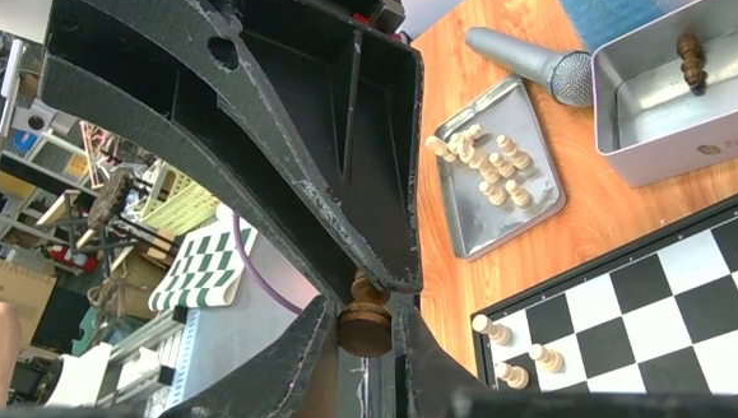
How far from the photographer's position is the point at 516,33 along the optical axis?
2.094 feet

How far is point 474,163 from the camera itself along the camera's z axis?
0.53 m

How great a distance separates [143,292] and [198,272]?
2.41 meters

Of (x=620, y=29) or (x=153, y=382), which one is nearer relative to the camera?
(x=620, y=29)

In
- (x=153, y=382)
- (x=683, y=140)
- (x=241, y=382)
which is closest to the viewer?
(x=241, y=382)

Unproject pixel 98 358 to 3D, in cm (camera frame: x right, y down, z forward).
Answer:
(-52.8, 29.4, 106.8)

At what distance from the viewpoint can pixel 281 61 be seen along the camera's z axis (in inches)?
6.60

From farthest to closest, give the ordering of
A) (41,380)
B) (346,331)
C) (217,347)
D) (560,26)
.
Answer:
(41,380)
(217,347)
(560,26)
(346,331)

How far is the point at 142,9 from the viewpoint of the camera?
143 mm

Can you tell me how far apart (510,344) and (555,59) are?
260 mm

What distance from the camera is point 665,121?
436 millimetres

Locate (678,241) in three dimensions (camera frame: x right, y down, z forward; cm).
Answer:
(21.0, 2.2, 36.0)

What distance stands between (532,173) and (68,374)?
0.95 m

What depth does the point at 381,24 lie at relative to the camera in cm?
18.2

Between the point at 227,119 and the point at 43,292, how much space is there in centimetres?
415.6

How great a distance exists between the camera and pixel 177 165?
175mm

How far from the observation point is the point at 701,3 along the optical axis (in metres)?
0.41

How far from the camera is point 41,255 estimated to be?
165.58 inches

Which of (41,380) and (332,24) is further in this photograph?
(41,380)

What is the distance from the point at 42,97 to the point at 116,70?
2.5 cm

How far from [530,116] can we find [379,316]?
1.532 feet

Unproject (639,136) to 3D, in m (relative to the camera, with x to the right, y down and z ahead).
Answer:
(0.223, -0.059, 0.446)

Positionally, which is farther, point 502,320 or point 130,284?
point 130,284
